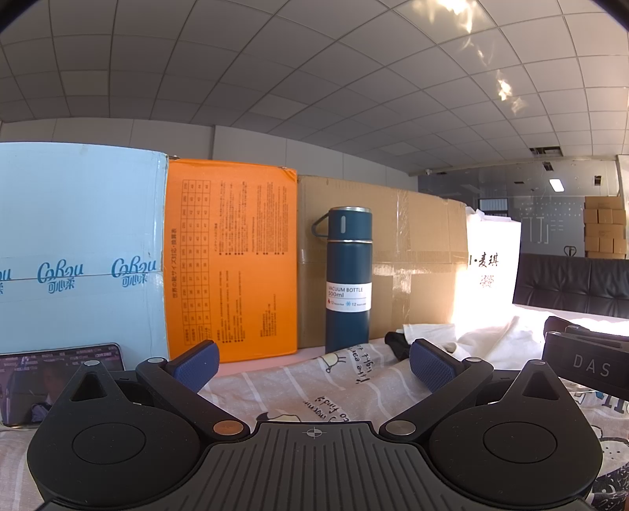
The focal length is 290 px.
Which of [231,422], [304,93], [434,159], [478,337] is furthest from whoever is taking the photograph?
[434,159]

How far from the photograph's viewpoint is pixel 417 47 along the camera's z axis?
188.5 cm

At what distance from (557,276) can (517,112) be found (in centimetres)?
255.9

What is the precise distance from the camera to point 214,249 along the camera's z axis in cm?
38.4

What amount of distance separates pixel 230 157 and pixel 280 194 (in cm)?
392.0

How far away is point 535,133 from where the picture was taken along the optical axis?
294.7 centimetres

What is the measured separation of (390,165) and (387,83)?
301.2 cm

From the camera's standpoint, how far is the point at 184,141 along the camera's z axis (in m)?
3.489

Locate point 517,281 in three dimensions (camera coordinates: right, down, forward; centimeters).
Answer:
(125.1, 6.8, 151.1)

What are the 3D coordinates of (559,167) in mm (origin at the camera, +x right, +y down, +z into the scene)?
(4406, -1864, 3708)

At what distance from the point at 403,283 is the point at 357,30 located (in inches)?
90.55

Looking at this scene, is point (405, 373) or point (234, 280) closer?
point (405, 373)

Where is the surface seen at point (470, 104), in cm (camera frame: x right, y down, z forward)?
(182.3, -195.1, 270.6)

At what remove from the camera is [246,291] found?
409 mm

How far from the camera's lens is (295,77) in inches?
100.35

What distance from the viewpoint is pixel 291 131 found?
406.5cm

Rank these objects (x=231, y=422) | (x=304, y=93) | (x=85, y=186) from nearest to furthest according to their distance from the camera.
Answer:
(x=231, y=422), (x=85, y=186), (x=304, y=93)

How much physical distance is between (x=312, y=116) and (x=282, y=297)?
146.92 inches

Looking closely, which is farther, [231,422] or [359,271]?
[359,271]

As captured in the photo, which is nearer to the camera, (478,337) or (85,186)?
(85,186)

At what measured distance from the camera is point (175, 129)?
3402 mm

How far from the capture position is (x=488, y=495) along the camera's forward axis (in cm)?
3.5

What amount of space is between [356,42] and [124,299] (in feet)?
8.623
